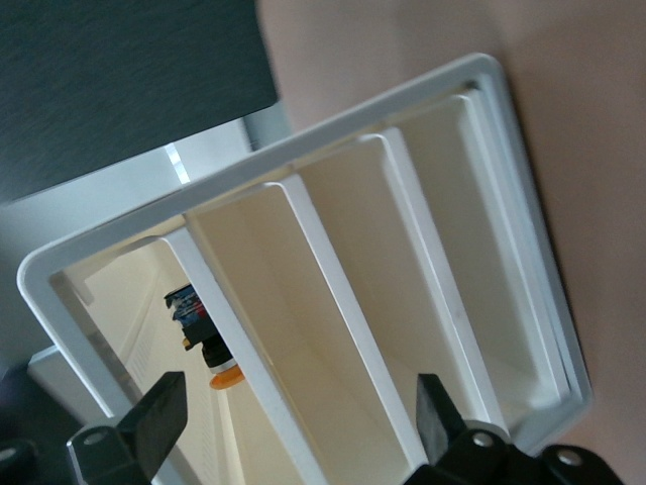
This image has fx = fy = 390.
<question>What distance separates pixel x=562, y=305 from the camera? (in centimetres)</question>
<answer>Around 29.1 centimetres.</answer>
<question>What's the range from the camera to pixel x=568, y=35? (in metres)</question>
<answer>Around 0.210 metres.</answer>
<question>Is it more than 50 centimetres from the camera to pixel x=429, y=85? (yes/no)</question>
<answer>No.</answer>
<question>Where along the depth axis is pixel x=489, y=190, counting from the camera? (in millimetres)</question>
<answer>Around 279 millimetres.</answer>
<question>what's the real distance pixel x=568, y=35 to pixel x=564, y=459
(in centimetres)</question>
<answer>Around 21.5 centimetres.</answer>
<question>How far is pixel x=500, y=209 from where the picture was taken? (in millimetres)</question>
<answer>Around 279 millimetres.</answer>
